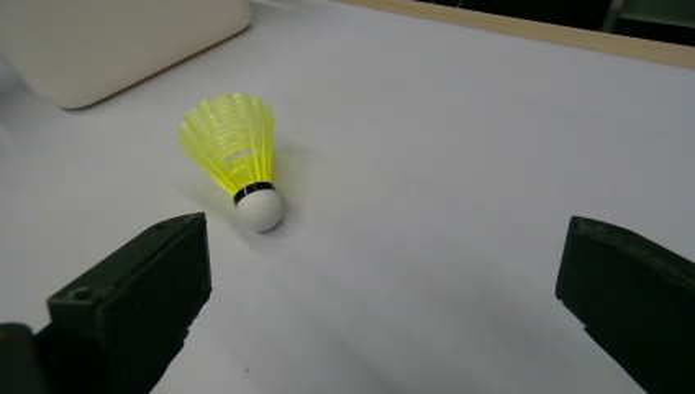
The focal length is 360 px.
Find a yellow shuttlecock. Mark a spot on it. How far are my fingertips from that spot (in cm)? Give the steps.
Where the fingertips would meet: pixel (375, 217), depth ≈ 11.2 cm
Yellow shuttlecock: pixel (228, 127), depth ≈ 21.7 cm
Forward = object depth − fingertip depth = 21.7 − 11.2 = 10.5 cm
Right of the fingertips ≈ -8.1 cm
Down from the fingertips ≈ -4.9 cm
Total distance = √(forward² + right² + down²) = √(10.5² + (-8.1)² + (-4.9)²) = 14.1 cm
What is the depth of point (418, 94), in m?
0.298
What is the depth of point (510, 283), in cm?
17.3
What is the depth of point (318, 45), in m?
0.389
